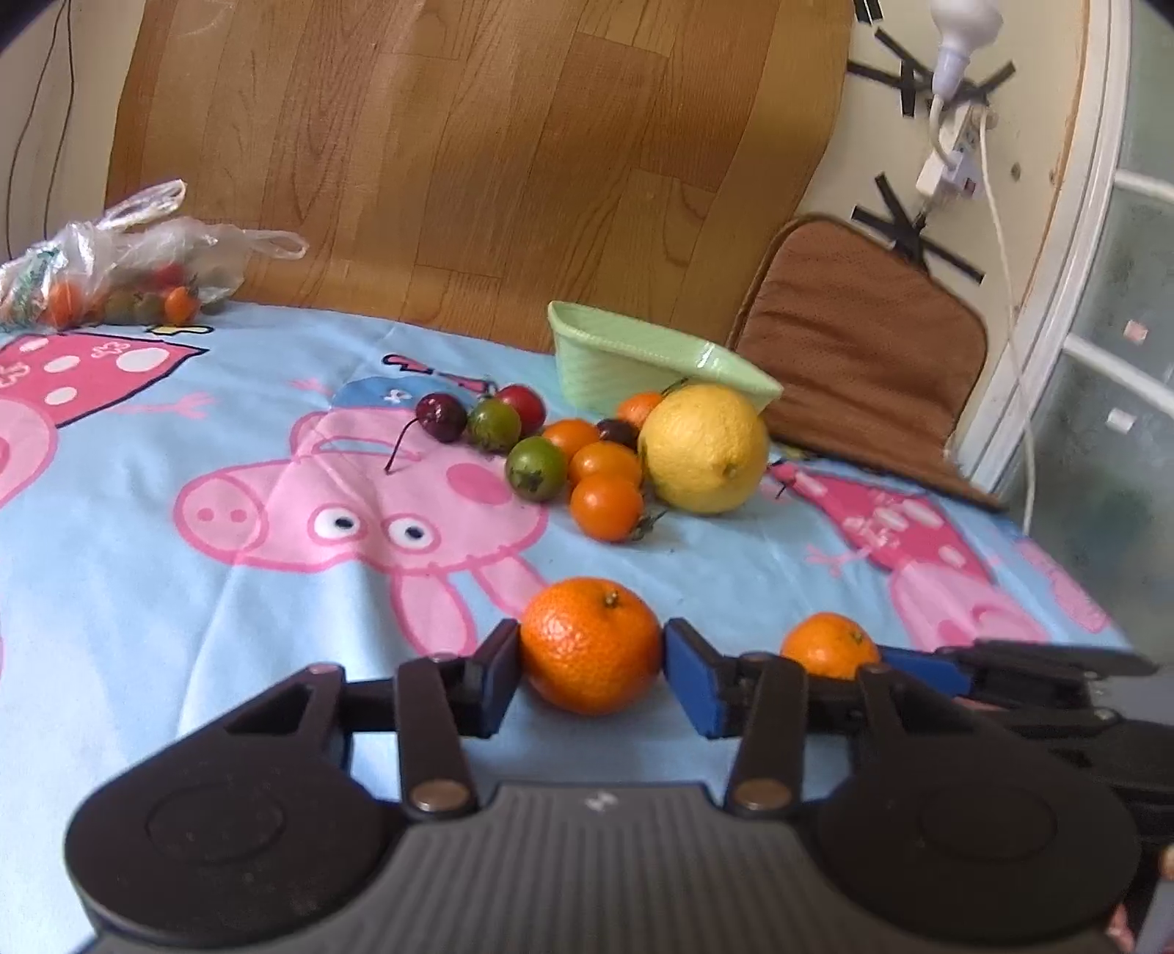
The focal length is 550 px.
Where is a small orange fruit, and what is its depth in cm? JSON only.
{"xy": [593, 650], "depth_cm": 13.5}
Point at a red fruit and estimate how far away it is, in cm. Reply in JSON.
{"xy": [527, 405], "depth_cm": 29.6}
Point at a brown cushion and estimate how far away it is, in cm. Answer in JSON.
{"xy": [878, 359], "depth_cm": 57.8}
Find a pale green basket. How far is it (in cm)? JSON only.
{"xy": [609, 356], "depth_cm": 34.4}
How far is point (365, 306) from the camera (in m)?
0.46
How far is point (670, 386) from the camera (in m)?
0.36
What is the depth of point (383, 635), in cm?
15.4
